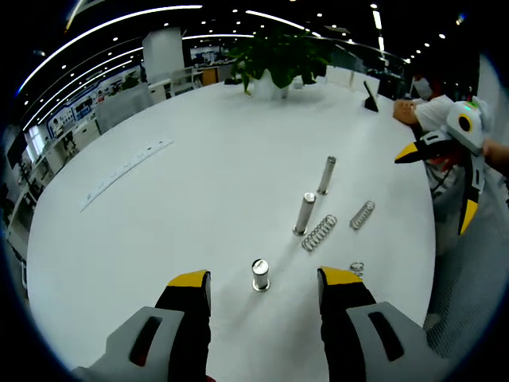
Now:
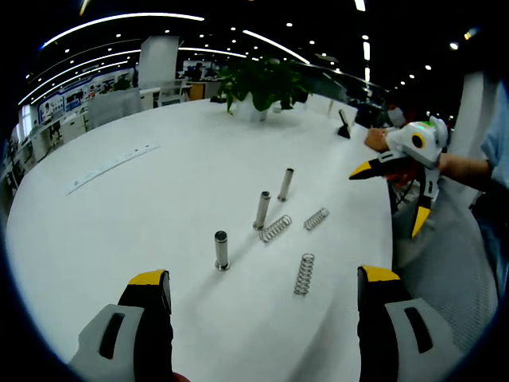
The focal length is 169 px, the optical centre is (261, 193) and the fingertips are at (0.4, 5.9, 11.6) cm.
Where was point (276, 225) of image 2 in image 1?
[320, 229]
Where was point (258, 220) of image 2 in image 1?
[299, 225]
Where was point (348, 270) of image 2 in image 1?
[397, 276]
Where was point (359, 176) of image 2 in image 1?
[404, 159]
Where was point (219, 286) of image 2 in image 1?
[259, 308]
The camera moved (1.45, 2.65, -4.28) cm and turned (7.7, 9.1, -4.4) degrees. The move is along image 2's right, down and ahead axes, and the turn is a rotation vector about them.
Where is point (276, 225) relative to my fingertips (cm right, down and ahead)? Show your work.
Match in image 1: (320, 229)
Lens distortion: small
Without the rotation = (320, 229) rotated by (-7.7, -9.1, 4.4) degrees = (289, 255)
Disparity in y = 255 − 225 = 30 px
Pixels from centre = 255 − 193 = 62 px
Depth = (focal length × move down − pixels from centre × move ahead) / disparity = (169 × 2.65 − 62 × (-4.28)) / 30 = (447.85 − (-265.36)) / 30 = 713.21 / 30 = 23.8 cm
Right of the camera = (x − centre x) × depth / focal length = (276 − 261) × 23.8 / 169 = 2.1 cm
Down from the camera = (y − centre y) × depth / focal length = (225 − 193) × 23.8 / 169 = 4.5 cm
Offset = (right, down, depth) − fingertips = (2.1, 4.5, 23.8) − (0.4, 5.9, 11.6) = (1.7, -1.4, 12.2) cm
Would closing now pinch that exact spot? no
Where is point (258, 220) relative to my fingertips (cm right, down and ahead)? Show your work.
Match in image 1: (299, 225)
Lens distortion: small
Without the rotation = (299, 225) rotated by (-7.7, -9.1, 4.4) degrees = (269, 250)
Disparity in y = 250 − 220 = 30 px
Pixels from centre = 250 − 193 = 57 px
Depth = (focal length × move down − pixels from centre × move ahead) / disparity = (169 × 2.65 − 57 × (-4.28)) / 30 = (447.85 − (-243.96)) / 30 = 691.81 / 30 = 23.1 cm
Right of the camera = (x − centre x) × depth / focal length = (258 − 261) × 23.1 / 169 = -0.4 cm
Down from the camera = (y − centre y) × depth / focal length = (220 − 193) × 23.1 / 169 = 3.7 cm
Offset = (right, down, depth) − fingertips = (-0.4, 3.7, 23.1) − (0.4, 5.9, 11.6) = (-0.8, -2.2, 11.5) cm
Would closing now pinch that exact spot? no
